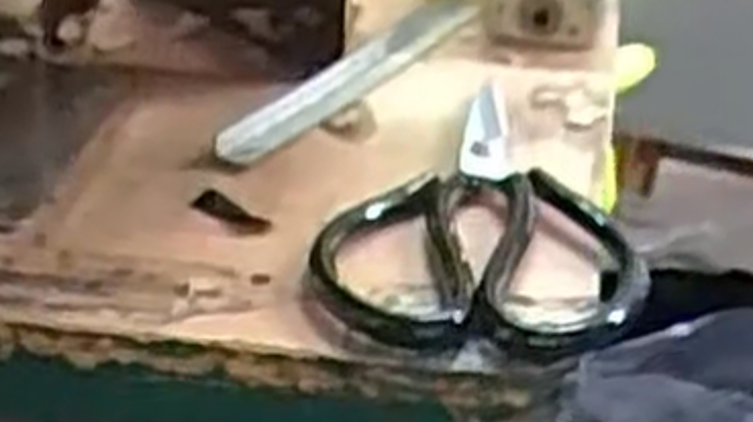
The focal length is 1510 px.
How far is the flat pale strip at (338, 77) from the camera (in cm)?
62.4
